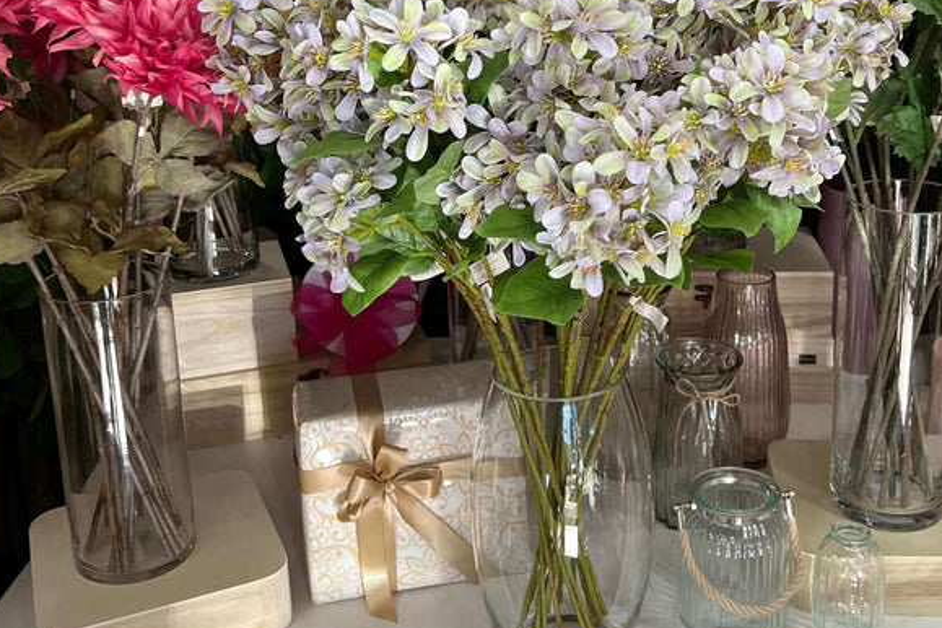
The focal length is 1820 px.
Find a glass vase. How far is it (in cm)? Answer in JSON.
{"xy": [897, 361], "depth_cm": 164.7}
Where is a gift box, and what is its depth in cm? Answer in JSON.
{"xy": [386, 480], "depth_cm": 163.0}
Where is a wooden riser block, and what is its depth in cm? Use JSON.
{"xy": [166, 602], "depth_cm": 156.0}
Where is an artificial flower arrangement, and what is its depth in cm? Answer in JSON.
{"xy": [547, 127], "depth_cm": 130.8}
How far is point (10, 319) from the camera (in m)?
2.086
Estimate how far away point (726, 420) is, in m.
1.722
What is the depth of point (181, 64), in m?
1.370
